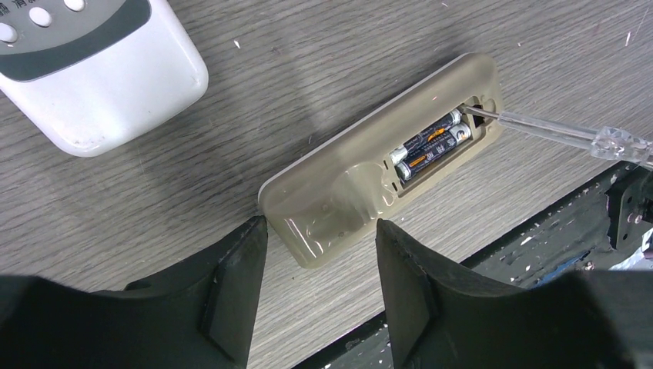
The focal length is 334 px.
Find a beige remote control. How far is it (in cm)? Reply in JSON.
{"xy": [345, 192], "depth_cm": 14.3}
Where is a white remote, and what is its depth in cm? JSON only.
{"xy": [100, 69], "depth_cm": 10.0}
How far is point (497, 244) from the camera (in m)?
0.24
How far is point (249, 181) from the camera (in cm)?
14.8
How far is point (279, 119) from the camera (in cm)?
14.4
